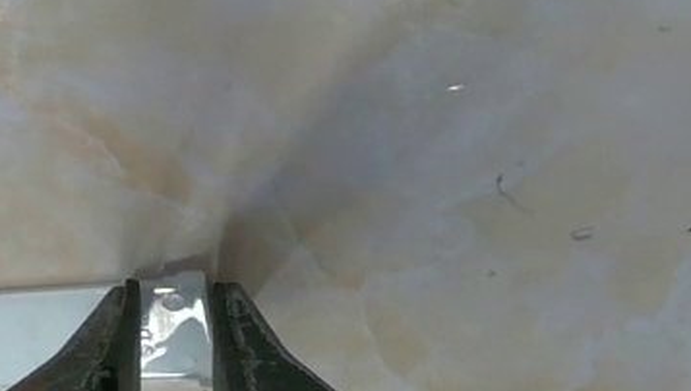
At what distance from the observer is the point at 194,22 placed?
0.12 m

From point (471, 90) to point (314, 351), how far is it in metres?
0.06

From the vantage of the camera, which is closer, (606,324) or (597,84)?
(597,84)

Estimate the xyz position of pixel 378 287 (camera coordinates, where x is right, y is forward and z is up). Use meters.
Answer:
(0.005, 0.151, -0.016)

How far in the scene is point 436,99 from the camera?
0.434 feet

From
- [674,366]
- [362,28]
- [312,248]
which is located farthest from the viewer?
[674,366]

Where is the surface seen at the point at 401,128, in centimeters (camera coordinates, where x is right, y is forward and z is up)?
(0.8, 13.4, 1.0)

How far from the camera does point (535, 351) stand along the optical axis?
16.3 centimetres

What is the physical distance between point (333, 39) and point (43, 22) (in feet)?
0.14

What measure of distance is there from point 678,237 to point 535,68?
0.04 meters

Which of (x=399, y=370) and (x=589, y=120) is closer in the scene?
(x=589, y=120)

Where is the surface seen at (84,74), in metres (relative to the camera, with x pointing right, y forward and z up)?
(-0.040, 0.123, 0.019)

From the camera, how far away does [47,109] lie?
126 mm

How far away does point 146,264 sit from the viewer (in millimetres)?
144

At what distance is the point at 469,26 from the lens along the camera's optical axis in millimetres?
126

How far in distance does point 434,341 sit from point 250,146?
5.3cm

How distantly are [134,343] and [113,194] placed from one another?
3.0 cm

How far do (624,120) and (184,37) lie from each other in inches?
2.71

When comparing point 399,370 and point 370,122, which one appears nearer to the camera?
point 370,122

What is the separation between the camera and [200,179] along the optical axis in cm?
13.6

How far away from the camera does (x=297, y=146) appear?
0.13 metres

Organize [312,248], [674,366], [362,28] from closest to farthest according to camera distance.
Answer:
[362,28] < [312,248] < [674,366]

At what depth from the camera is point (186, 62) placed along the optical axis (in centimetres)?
12.4
